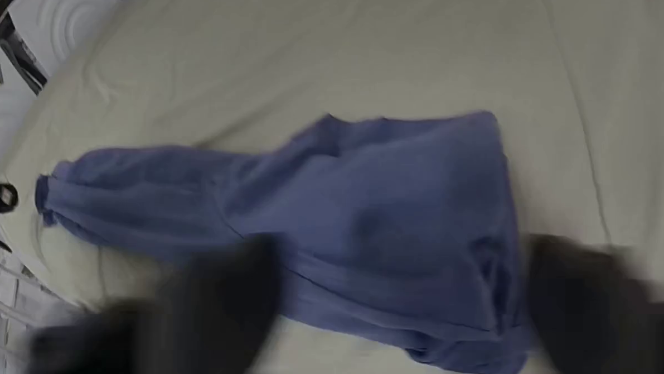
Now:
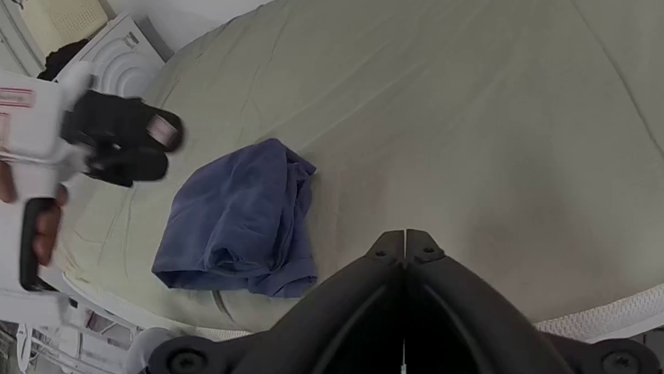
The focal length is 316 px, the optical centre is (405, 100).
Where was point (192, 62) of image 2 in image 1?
[138, 5]
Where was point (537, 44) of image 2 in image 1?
[490, 57]
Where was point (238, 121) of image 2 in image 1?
[155, 85]
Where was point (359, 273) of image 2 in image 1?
on the gripper
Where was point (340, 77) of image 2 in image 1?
[262, 52]
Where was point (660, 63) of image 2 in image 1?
[637, 115]
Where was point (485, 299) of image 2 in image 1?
on the gripper
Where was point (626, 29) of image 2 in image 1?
[604, 61]
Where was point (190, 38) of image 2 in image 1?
out of view
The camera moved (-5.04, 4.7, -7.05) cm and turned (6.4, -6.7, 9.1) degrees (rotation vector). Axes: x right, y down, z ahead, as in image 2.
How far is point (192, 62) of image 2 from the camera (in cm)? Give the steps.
Match in image 1: (138, 5)
Lens distortion: too large to triangulate
Depth ~ 98.7 cm
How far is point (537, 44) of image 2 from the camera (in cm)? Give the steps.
Match in image 1: (490, 57)
Lens distortion: too large to triangulate
Depth ~ 39.4 cm
